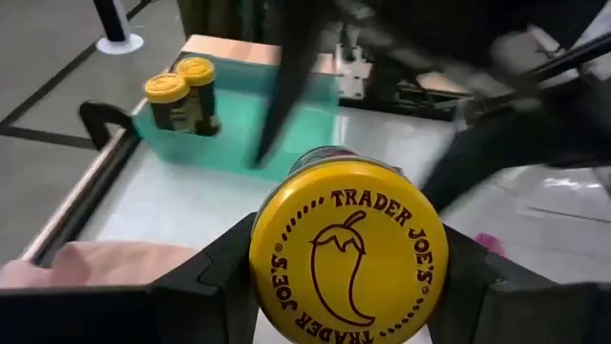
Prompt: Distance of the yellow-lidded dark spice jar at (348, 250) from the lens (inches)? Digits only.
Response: 2.8

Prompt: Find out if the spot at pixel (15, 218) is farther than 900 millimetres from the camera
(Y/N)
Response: Y

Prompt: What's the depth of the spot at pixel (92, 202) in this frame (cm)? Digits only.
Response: 36.9

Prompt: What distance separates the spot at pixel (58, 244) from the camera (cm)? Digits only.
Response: 32.8

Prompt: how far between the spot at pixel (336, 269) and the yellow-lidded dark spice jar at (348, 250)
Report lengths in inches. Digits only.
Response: 0.2

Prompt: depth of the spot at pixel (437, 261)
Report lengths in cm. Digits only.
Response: 7.5

